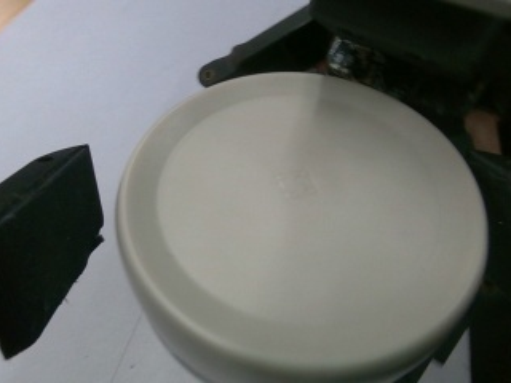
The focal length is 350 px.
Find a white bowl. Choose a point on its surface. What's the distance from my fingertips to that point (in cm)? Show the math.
Where the fingertips would meet: pixel (267, 176), depth ≈ 10.8 cm
White bowl: pixel (301, 216), depth ≈ 7.5 cm
Ahead = object depth - fingertip depth = 7.5 - 10.8 = -3.3 cm
Right of the fingertips ≈ 0.6 cm
Down from the fingertips ≈ 1.0 cm
Total distance = √(ahead² + right² + down²) = √((-3.3)² + 0.6² + 1.0²) = 3.5 cm
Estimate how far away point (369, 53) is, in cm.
10.1
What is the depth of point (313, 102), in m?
0.093
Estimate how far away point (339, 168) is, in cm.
8.2
